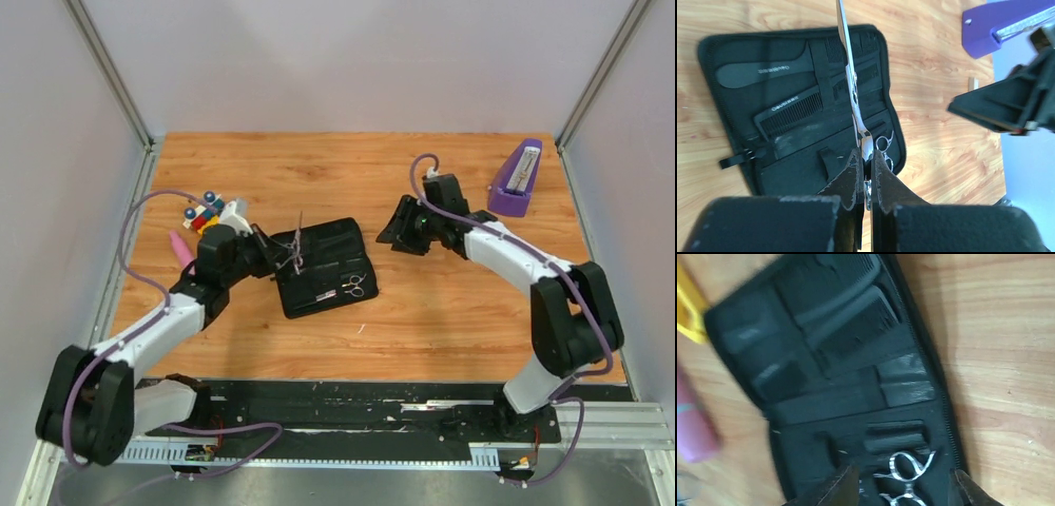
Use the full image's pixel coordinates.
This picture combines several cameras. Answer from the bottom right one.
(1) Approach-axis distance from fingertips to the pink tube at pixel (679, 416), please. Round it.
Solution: 21 centimetres
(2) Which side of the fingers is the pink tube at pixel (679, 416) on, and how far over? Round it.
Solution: left: 29 centimetres
